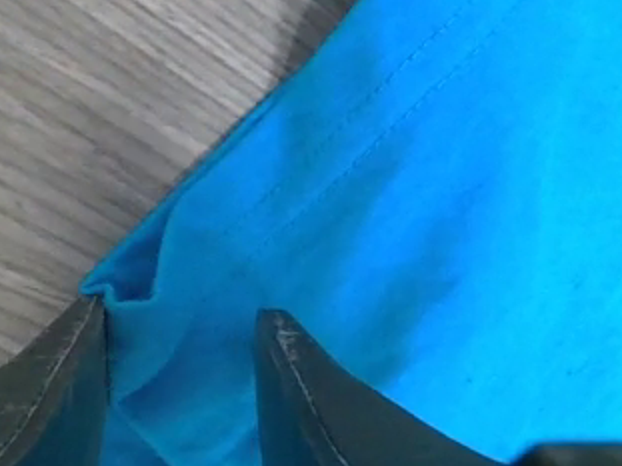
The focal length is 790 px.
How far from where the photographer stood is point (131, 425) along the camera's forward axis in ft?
0.480

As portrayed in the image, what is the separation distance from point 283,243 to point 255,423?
37 millimetres

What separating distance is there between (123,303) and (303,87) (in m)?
0.051

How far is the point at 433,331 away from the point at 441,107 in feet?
0.146

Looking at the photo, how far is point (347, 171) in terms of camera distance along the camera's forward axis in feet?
0.478

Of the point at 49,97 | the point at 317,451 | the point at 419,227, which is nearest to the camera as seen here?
the point at 317,451

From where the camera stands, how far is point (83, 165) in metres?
0.139

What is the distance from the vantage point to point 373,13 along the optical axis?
139mm

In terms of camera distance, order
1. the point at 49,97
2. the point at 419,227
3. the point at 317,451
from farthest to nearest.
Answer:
1. the point at 419,227
2. the point at 49,97
3. the point at 317,451

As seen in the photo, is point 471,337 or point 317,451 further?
point 471,337

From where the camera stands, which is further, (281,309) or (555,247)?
(555,247)

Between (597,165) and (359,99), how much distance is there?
54 mm

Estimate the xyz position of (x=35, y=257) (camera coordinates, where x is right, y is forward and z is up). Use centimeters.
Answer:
(-5.1, 14.0, -0.4)

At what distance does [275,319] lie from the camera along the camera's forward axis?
132mm

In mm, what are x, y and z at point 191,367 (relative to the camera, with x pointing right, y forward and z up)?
(-23, 147, -25)

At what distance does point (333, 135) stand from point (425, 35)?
0.93 inches

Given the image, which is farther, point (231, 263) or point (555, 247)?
point (555, 247)

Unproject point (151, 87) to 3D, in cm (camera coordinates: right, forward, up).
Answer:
(-2.9, 14.0, 2.7)

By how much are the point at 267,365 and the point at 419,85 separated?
0.058 m

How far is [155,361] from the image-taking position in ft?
0.467

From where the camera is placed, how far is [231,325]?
0.148 metres

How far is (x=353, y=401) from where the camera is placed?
96mm

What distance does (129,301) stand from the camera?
14.3 centimetres
